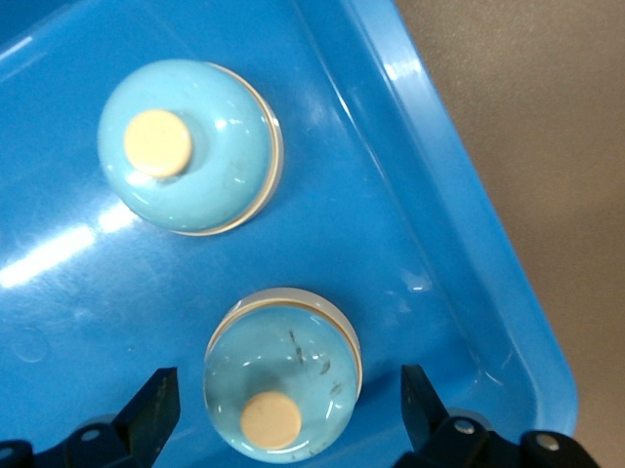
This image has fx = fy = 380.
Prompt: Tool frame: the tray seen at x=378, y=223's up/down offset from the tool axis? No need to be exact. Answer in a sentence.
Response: That's 7 centimeters up, gripper frame.

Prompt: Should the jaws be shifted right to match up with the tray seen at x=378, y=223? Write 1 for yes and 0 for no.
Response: 1

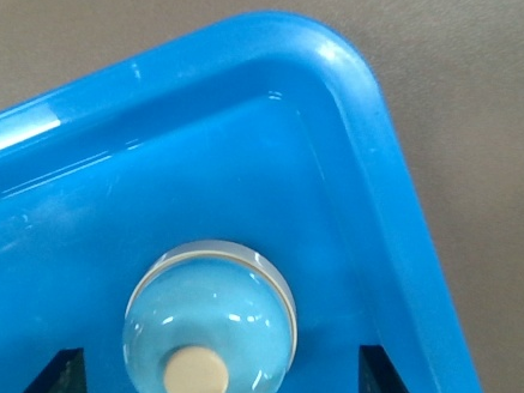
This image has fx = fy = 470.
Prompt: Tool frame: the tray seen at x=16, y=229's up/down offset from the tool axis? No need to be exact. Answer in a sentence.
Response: That's 4 centimeters up, gripper frame.

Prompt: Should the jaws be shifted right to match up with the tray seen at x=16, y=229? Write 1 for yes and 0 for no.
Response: 0

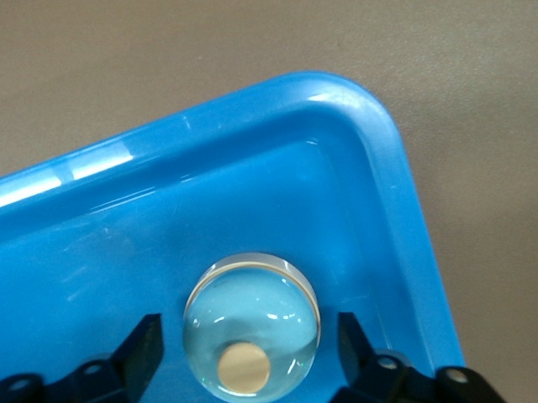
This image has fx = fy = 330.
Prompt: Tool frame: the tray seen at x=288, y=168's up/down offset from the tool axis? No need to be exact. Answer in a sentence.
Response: That's 8 centimeters up, gripper frame.

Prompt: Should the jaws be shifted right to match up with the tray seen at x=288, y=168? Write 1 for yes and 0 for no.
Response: 1

